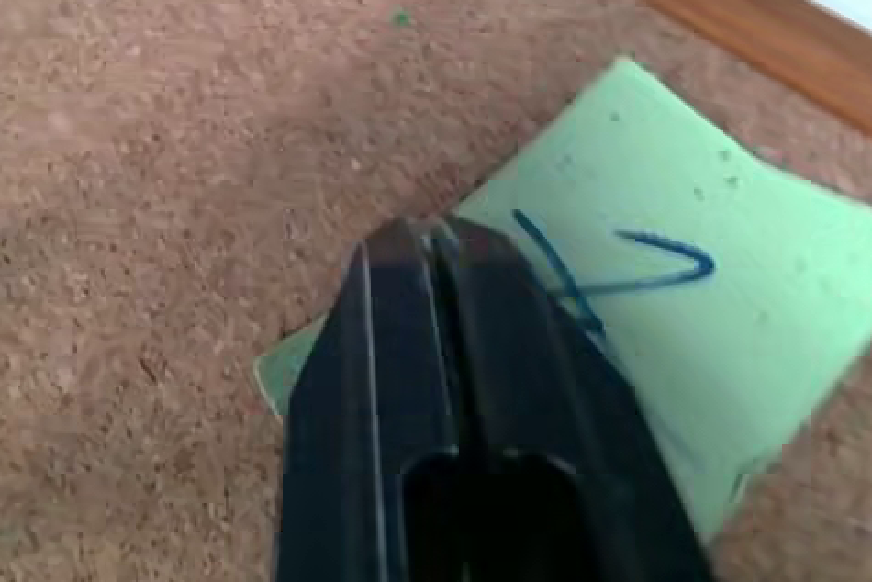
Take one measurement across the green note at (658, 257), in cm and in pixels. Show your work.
True span ≈ 5.1 cm
Endpoints: (526, 149), (827, 395)
Apparent span = sqrt((827 - 526)^2 + (395 - 149)^2) = 389 px
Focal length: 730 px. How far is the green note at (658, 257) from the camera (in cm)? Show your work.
Distance from the camera = focal length * true span / apparent span = 730 * 5.1 / 389 = 9.6 cm
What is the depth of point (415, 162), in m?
0.112
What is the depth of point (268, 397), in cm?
9.5
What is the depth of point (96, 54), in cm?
12.6
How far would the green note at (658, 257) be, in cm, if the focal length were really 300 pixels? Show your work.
Distance from the camera = focal length * true span / apparent span = 300 * 5.1 / 389 = 3.9 cm
